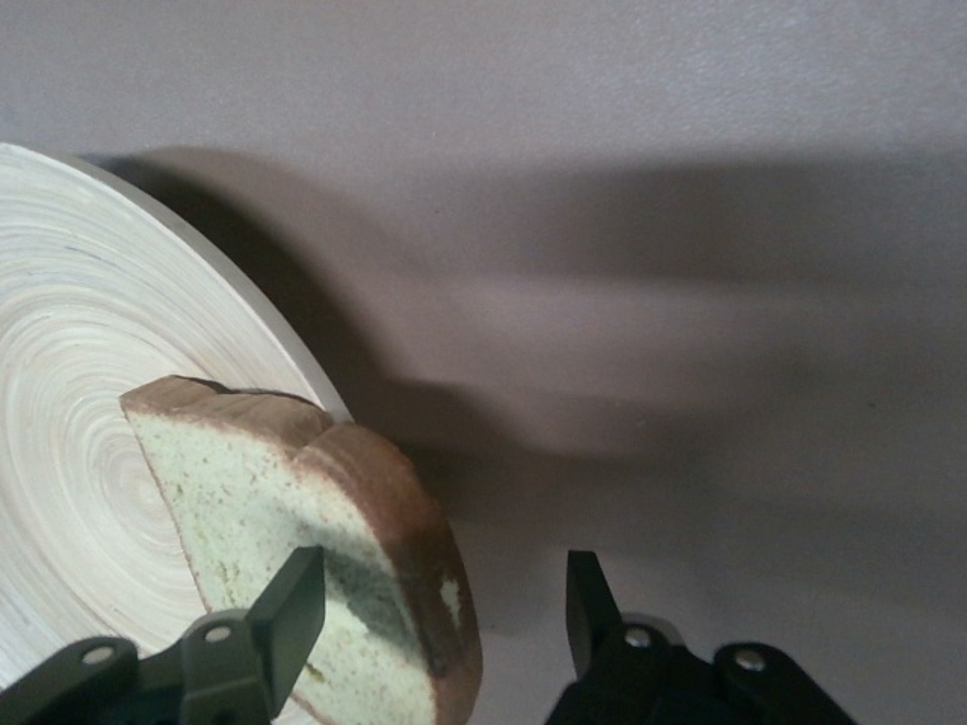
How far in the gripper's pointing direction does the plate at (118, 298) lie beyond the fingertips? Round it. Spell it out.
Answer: Two inches.
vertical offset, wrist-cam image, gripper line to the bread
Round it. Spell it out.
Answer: One inch up.
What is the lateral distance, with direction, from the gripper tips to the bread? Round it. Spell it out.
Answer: Two inches left.
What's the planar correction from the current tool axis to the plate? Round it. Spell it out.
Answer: Five inches left, three inches up.
